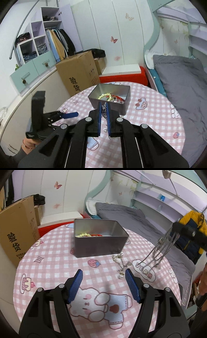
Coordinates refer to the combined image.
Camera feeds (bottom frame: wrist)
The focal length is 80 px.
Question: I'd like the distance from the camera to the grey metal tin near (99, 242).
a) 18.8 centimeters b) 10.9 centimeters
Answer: a

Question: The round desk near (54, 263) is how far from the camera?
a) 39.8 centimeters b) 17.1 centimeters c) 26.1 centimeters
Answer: b

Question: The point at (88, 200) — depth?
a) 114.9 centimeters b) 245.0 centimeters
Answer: a

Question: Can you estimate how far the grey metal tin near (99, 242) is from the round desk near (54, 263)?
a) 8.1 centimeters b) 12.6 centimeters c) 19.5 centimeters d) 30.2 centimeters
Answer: b

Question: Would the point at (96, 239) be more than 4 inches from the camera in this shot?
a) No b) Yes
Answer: b

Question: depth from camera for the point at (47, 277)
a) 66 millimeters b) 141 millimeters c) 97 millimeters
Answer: b

